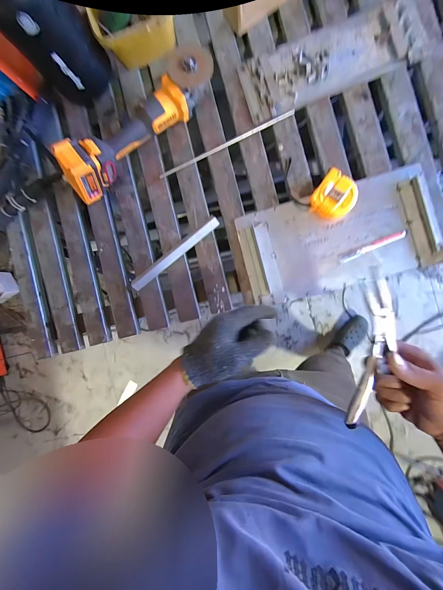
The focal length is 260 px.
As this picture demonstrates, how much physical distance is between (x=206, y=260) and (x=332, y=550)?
474 mm

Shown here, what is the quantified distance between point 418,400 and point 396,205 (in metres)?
0.36

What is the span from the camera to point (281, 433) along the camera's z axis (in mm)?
312

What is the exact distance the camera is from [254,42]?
1.803 feet

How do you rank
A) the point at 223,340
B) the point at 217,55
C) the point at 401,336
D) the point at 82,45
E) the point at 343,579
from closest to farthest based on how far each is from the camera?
the point at 343,579, the point at 223,340, the point at 82,45, the point at 217,55, the point at 401,336

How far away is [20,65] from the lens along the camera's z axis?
0.56 meters

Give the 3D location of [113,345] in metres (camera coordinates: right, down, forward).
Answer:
(-0.629, 0.292, 1.500)

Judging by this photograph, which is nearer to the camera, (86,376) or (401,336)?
(401,336)

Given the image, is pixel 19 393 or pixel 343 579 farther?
pixel 19 393

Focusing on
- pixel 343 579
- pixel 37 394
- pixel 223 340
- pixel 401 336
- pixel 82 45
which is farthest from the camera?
pixel 37 394

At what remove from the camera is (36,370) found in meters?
1.55

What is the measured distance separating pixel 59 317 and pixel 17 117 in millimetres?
468

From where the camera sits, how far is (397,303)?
1.29 meters

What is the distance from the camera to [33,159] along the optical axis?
2.019 ft

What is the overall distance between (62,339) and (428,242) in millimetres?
824

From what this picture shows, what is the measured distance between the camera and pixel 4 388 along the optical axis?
154.3 centimetres

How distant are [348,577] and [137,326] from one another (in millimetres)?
521

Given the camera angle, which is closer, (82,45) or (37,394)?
(82,45)

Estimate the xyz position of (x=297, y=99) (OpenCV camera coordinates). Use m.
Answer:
(0.158, -0.405, 0.535)

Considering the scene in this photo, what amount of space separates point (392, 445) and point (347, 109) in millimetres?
1474

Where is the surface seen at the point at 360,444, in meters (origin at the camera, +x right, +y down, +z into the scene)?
(0.169, 0.182, 0.314)

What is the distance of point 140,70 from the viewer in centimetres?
58.7

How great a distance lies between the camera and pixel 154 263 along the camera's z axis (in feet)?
1.92
